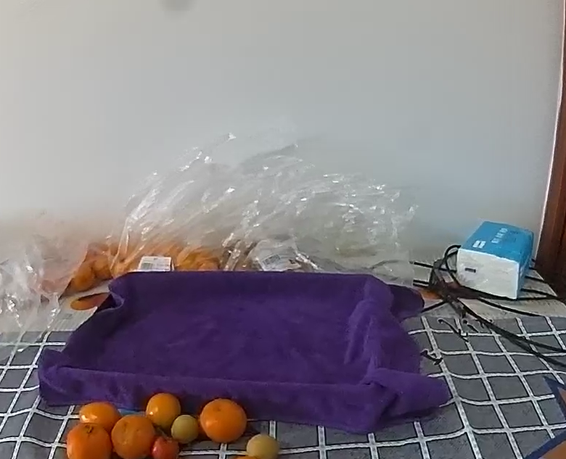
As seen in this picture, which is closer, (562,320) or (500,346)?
(500,346)

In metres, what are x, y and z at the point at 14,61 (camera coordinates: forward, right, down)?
(0.625, -0.451, -0.313)

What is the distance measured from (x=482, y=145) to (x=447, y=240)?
171 mm

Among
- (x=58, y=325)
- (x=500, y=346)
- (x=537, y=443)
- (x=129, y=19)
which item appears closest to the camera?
(x=537, y=443)

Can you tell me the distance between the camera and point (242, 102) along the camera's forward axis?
654 mm

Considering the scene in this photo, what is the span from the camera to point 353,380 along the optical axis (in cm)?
40.3

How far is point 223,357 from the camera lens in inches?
17.88

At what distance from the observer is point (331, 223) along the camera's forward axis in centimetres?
63.2

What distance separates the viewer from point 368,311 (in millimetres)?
466

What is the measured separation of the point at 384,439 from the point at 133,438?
213mm

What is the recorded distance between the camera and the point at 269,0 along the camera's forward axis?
0.60 metres

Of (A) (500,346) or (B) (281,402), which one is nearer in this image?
(B) (281,402)

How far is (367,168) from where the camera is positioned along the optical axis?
2.224 ft

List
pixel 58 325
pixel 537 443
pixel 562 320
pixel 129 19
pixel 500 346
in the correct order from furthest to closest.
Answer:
pixel 129 19 → pixel 58 325 → pixel 562 320 → pixel 500 346 → pixel 537 443

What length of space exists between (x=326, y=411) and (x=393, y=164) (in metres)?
0.43

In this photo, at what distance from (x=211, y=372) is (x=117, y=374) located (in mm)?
97

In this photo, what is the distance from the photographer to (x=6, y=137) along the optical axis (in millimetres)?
671

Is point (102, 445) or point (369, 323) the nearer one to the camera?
point (102, 445)

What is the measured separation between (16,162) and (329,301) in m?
0.59

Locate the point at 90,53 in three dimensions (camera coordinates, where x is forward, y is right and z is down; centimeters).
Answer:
(62.7, -30.3, -29.3)

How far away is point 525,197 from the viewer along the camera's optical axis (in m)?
0.68

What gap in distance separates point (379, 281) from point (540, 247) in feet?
1.19

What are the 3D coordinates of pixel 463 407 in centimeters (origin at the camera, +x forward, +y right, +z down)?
(35.8, 16.3, 15.6)
